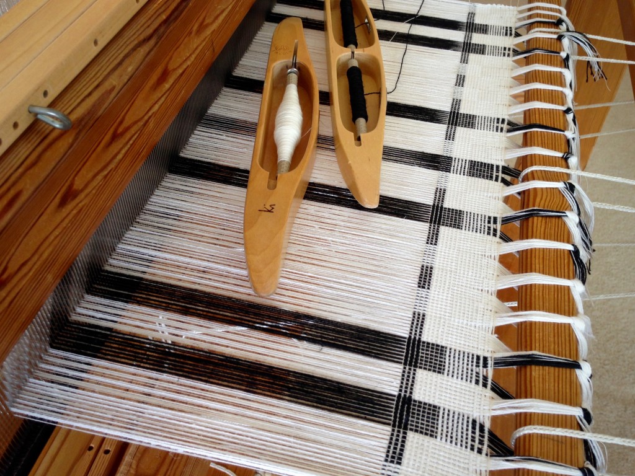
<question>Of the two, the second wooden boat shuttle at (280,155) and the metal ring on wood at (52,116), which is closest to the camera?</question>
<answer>metal ring on wood</answer>
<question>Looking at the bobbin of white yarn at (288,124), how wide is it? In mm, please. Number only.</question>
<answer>26</answer>
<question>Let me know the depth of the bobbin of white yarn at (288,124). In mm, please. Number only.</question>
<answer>854</answer>
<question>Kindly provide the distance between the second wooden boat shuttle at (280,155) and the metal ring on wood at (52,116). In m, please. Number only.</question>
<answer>0.242</answer>
